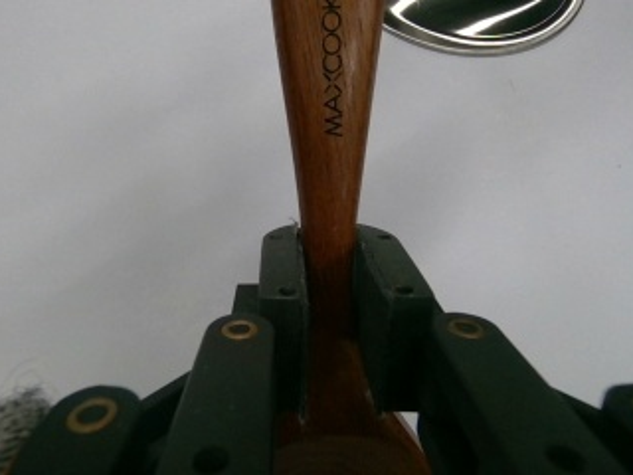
please estimate depth for the spot at pixel (x=380, y=183)
Report lengths in cm.
Answer: The spot at pixel (x=380, y=183) sits about 19.7 cm away.
Can you tell how far the spot at pixel (x=628, y=177) is from the camera in cm?
Answer: It's roughly 21.0 cm from the lens.
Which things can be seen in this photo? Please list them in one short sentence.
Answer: The photo shows a dark gripper, a wooden utensil, part of a shiny round metal object, a fuzzy grey item and a pale surface.
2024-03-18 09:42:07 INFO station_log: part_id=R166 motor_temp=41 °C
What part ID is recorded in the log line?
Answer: R166
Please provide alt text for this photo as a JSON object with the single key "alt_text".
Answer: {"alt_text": "A dark robotic gripper holding a brown wooden utensil above a pale surface, with a shiny round metal object nearby."}
which of the spot at pixel (x=321, y=165) and the spot at pixel (x=533, y=218) does the camera see from farther away
Answer: It's the spot at pixel (x=533, y=218).
Report the depth value at the handle at (x=327, y=109). Report lengths in cm.
Answer: Maybe 8.1 cm.
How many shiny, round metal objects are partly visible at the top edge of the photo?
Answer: One
